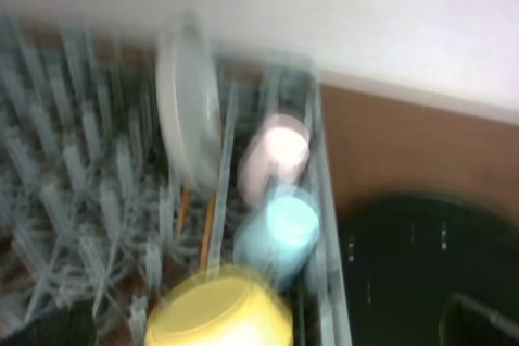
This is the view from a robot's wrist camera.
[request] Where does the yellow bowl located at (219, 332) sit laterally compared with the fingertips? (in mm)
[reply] Left by 34 mm
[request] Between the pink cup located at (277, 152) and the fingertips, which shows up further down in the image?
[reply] The fingertips
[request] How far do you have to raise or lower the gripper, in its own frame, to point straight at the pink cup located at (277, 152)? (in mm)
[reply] Down by 60 mm
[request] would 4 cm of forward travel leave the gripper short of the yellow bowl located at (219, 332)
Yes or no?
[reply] Yes
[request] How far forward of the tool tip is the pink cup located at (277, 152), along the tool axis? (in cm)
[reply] 28.9 cm
